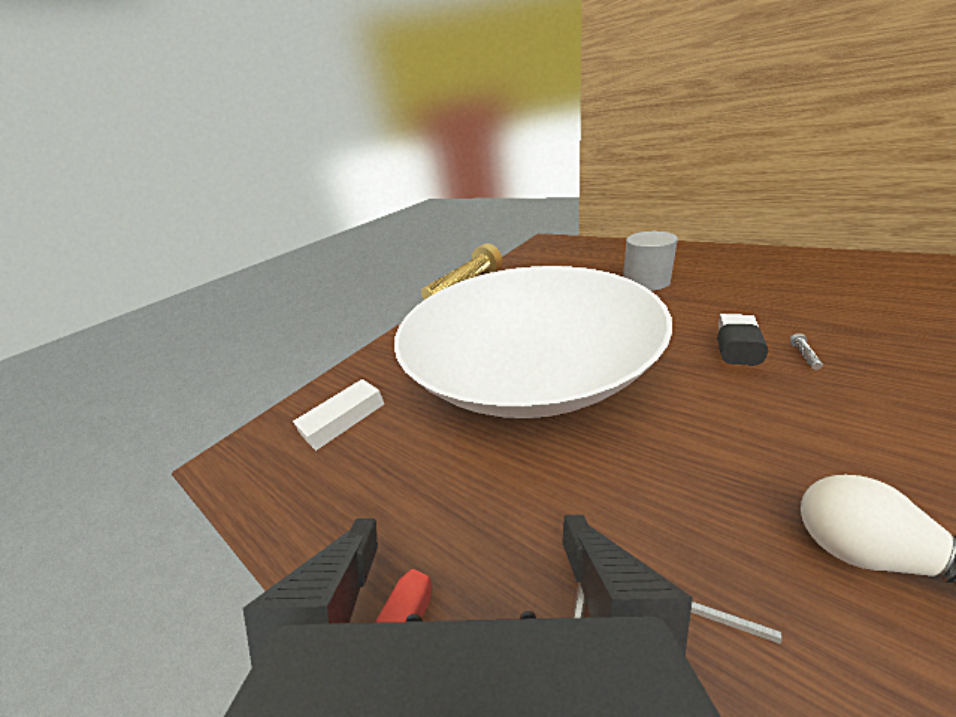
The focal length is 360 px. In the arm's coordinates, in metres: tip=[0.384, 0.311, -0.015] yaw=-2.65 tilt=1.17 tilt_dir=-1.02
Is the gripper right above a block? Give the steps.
Block: at (338, 414)
Spot straight below the gripper: (475, 548)
Error right in the image ≈ -0.093 m
Error up in the image ≈ 0.096 m
Image right, in the arm's axes = (cos(yaw), sin(yaw)) = (cos(-2.65), sin(-2.65)) = (-0.882, -0.472)
Image up, in the arm's axes = (-sin(yaw), cos(yaw)) = (0.472, -0.882)
Move = error right × image right + error up × image up = -0.093 × (-0.882, -0.472) + 0.096 × (0.472, -0.882) = (0.127, -0.041) m
Goal = tip + move = (0.384, 0.311) + (0.127, -0.041) = (0.511, 0.270) m
Distance to move = √(0.127² + (-0.041)²) = 0.133 m
Lined up (within 0.02 m)? 0.133 ≥ 0.02, so no
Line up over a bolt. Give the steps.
Bolt: at (805, 351)
Spot straight below the gripper: (475, 548)
Error right in the image ≈ 0.230 m
Error up in the image ≈ 0.107 m
Image right, in the arm's axes = (cos(yaw), sin(yaw)) = (cos(-2.65), sin(-2.65)) = (-0.882, -0.472)
Image up, in the arm's axes = (-sin(yaw), cos(yaw)) = (0.472, -0.882)
Move = error right × image right + error up × image up = 0.230 × (-0.882, -0.472) + 0.107 × (0.472, -0.882) = (-0.152, -0.203) m
Goal = tip + move = (0.384, 0.311) + (-0.152, -0.203) = (0.232, 0.108) m
Distance to move = √((-0.152)² + (-0.203)²) = 0.254 m
Lined up before moving (within 0.02 m)? 0.254 ≥ 0.02, so no
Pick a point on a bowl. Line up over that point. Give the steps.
Bowl: at (534, 339)
Spot straight below the gripper: (475, 548)
Error right in the image ≈ 0.055 m
Error up in the image ≈ 0.172 m
Image right, in the arm's axes = (cos(yaw), sin(yaw)) = (cos(-2.65), sin(-2.65)) = (-0.882, -0.472)
Image up, in the arm's axes = (-sin(yaw), cos(yaw)) = (0.472, -0.882)
Move = error right × image right + error up × image up = 0.055 × (-0.882, -0.472) + 0.172 × (0.472, -0.882) = (0.033, -0.178) m
Goal = tip + move = (0.384, 0.311) + (0.033, -0.178) = (0.417, 0.133) m
Distance to move = √(0.033² + (-0.178)²) = 0.181 m
Lined up before moving (within 0.02 m)? 0.181 ≥ 0.02, so no
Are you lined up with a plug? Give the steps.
Plug: at (741, 339)
Spot straight below the gripper: (475, 548)
Error right in the image ≈ 0.187 m
Error up in the image ≈ 0.113 m
Image right, in the arm's axes = (cos(yaw), sin(yaw)) = (cos(-2.65), sin(-2.65)) = (-0.882, -0.472)
Image up, in the arm's axes = (-sin(yaw), cos(yaw)) = (0.472, -0.882)
Move = error right × image right + error up × image up = 0.187 × (-0.882, -0.472) + 0.113 × (0.472, -0.882) = (-0.112, -0.188) m
Goal = tip + move = (0.384, 0.311) + (-0.112, -0.188) = (0.272, 0.123) m
Distance to move = √((-0.112)² + (-0.188)²) = 0.219 m
Lined up (within 0.02 m)? 0.219 ≥ 0.02, so no
